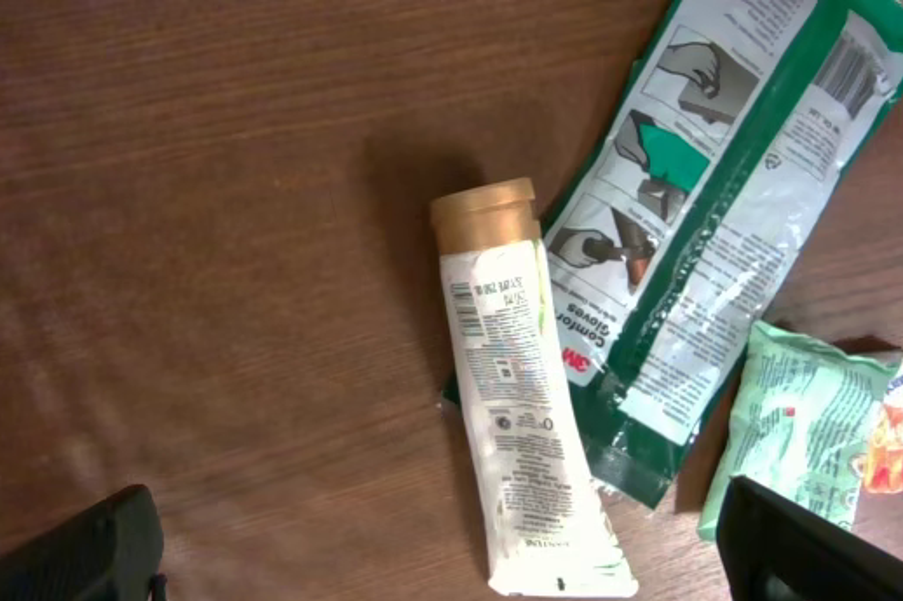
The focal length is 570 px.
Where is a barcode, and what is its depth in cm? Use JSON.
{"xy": [846, 79], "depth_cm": 29.4}
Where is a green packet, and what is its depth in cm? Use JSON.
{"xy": [811, 389], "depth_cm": 28.8}
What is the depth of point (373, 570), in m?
0.298
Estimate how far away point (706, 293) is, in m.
0.300
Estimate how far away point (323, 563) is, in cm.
29.4
